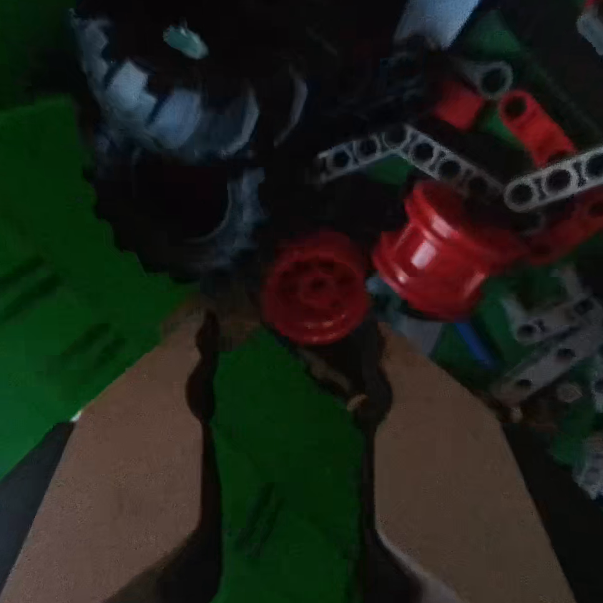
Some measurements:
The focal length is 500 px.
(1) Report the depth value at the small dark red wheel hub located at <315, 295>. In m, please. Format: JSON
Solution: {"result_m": 0.146}
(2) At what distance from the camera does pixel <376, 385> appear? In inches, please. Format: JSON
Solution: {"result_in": 4.1}
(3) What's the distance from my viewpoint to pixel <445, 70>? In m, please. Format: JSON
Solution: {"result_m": 0.126}
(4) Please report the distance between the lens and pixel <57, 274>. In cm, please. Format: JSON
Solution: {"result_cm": 13.7}
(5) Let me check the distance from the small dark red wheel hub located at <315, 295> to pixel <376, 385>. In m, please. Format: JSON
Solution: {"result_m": 0.047}
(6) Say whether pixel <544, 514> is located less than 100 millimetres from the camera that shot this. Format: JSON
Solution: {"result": true}
